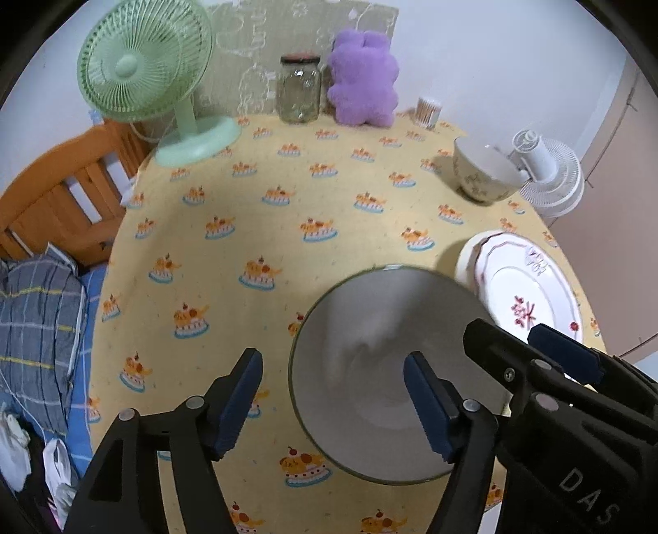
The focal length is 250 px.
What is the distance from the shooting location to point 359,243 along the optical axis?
10.64 inches

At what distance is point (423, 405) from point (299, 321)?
0.152 metres

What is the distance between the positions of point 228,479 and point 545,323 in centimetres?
35.1

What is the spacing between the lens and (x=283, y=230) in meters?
0.271

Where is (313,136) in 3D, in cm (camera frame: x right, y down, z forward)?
(-3.1, -26.3, 38.4)

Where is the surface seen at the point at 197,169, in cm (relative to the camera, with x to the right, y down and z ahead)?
(-20.9, -18.3, 32.3)

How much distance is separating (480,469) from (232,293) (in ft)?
0.759

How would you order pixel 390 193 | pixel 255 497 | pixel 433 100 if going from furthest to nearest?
pixel 433 100 → pixel 390 193 → pixel 255 497

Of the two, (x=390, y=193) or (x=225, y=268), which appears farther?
(x=390, y=193)

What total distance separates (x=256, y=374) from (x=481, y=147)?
0.448m

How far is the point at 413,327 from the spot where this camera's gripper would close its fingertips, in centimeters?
6.3

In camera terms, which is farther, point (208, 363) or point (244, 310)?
point (244, 310)

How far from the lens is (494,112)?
1.647ft

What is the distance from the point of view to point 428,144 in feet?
1.351

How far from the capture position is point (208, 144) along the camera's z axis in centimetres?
34.1

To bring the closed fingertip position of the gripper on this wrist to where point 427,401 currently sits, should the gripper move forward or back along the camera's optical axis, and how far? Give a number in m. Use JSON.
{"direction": "back", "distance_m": 0.049}

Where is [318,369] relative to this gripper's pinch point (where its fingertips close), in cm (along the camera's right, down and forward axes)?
(-0.7, 1.2, 0.7)

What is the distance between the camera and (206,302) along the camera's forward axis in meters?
0.221

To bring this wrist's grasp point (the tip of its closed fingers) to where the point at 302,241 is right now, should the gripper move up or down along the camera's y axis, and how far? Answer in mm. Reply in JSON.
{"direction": "up", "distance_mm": 83}

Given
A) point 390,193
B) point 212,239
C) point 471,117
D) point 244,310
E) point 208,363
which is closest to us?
point 208,363

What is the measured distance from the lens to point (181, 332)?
20.4 cm

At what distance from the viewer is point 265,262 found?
249 mm

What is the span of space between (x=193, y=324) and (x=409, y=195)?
1.004ft

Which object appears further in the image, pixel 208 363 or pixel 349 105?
pixel 349 105

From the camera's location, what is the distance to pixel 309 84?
1.103ft

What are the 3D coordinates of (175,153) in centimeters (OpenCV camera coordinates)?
(-26.7, -22.9, 32.7)

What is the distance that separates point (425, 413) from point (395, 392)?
76mm
